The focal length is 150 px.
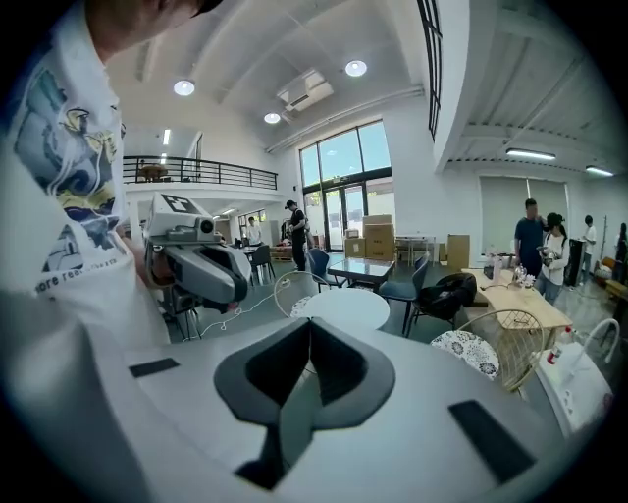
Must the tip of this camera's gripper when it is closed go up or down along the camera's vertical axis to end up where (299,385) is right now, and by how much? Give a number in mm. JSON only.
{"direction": "down", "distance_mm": 1072}

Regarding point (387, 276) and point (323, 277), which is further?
point (323, 277)

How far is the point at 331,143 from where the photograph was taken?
4.963m

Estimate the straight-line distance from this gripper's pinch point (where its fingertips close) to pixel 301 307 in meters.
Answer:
1.187

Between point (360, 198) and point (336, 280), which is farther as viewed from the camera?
point (360, 198)

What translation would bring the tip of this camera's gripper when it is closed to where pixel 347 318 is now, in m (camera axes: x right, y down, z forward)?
(0.183, 0.321, 0.622)

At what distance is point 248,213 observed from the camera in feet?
24.627

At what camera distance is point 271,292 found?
2.619 m

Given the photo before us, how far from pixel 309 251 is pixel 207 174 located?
4.750 metres

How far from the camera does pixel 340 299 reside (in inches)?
36.86

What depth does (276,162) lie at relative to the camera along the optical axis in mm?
6369

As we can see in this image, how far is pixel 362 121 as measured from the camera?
12.670 feet

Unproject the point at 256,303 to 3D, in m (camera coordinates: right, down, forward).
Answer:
(-0.934, 0.893, 2.231)

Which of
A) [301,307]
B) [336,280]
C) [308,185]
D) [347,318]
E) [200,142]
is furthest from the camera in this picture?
[308,185]

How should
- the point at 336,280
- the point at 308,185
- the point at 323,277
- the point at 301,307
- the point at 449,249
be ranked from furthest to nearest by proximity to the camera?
the point at 308,185, the point at 449,249, the point at 323,277, the point at 336,280, the point at 301,307

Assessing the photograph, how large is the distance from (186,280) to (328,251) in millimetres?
5741

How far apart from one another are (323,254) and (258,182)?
5168mm

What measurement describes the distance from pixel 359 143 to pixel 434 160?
2.508 metres

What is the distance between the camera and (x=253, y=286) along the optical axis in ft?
9.540

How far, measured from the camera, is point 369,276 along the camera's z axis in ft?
4.272

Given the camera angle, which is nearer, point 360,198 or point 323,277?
point 323,277

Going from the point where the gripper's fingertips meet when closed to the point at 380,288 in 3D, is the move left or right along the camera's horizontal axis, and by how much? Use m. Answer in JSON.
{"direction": "right", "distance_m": 0.724}

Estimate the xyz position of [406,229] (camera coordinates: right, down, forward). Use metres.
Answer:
(2.653, -0.532, 3.852)

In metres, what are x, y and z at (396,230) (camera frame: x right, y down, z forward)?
(2.428, -0.516, 4.027)

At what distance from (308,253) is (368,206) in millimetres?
3663

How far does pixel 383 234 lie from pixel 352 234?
27.24 inches

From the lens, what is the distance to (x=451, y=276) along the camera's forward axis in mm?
1104
